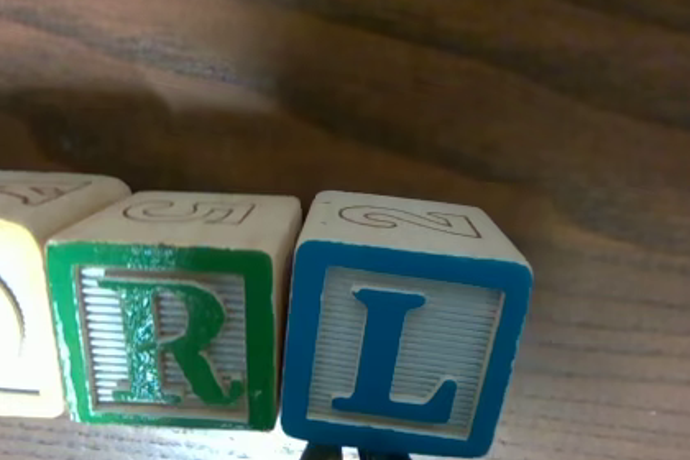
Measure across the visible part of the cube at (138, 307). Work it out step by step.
True size ~ 3.0 cm
Endpoints: (52, 304), (281, 313)
Size in the image = sqrt((281 - 52)**2 + (313 - 304)**2) = 229 px
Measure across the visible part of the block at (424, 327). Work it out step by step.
True size ~ 2.9 cm
Endpoints: (290, 312), (518, 339)
Size in the image = sqrt((518 - 290)**2 + (339 - 312)**2) = 230 px
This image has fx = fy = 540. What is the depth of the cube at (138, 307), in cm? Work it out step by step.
Distance = focal length * true size / size in the image = 540 * 3.0 / 229 = 7.1 cm
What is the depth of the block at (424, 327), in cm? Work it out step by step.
Distance = focal length * true size / size in the image = 540 * 2.9 / 230 = 6.8 cm
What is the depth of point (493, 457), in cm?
11.0
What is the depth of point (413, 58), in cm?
8.6
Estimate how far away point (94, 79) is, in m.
0.089
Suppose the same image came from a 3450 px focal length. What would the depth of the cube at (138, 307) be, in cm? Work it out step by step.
Distance = focal length * true size / size in the image = 3450 * 3.0 / 229 = 45.2 cm
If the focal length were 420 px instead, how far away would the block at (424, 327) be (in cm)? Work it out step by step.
Distance = focal length * true size / size in the image = 420 * 2.9 / 230 = 5.3 cm
